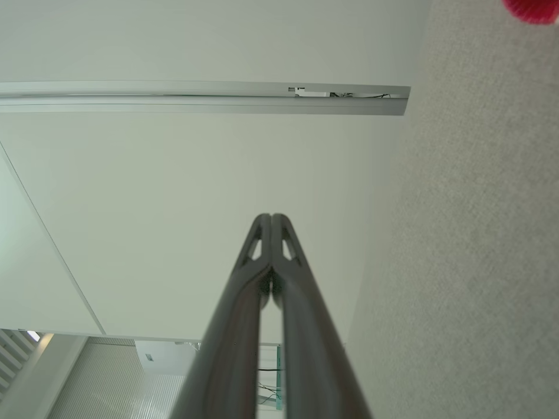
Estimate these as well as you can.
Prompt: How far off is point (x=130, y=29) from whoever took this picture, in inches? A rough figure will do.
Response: Estimated at 22 inches.

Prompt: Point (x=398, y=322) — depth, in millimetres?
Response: The camera is 333 millimetres from point (x=398, y=322).

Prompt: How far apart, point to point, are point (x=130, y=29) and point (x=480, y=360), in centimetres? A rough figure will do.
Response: Straight line: 73 centimetres.

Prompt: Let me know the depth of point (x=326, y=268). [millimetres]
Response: Looks like 967 millimetres.

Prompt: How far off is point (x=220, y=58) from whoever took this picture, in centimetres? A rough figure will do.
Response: Approximately 60 centimetres.

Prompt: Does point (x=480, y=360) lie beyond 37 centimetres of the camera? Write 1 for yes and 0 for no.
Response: 0

